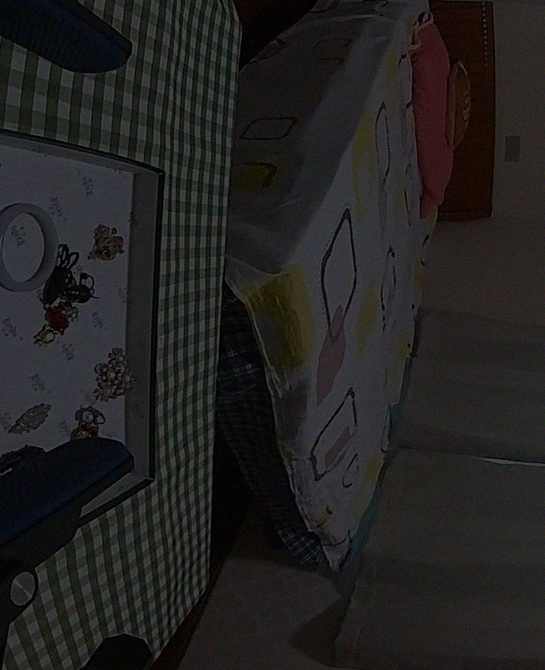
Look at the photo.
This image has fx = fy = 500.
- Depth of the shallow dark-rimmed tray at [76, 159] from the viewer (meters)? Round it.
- 0.39 metres
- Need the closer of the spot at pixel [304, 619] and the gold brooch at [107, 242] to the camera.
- the gold brooch at [107, 242]
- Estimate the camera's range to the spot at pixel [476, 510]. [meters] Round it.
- 1.75 metres
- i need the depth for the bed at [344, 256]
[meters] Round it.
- 1.01 metres
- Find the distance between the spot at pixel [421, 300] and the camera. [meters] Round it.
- 2.63 metres
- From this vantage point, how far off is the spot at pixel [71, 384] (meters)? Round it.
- 0.44 metres
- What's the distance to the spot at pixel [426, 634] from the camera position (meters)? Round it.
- 1.48 metres
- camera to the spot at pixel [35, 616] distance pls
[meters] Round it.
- 0.41 metres
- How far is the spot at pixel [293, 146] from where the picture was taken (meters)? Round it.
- 0.93 metres
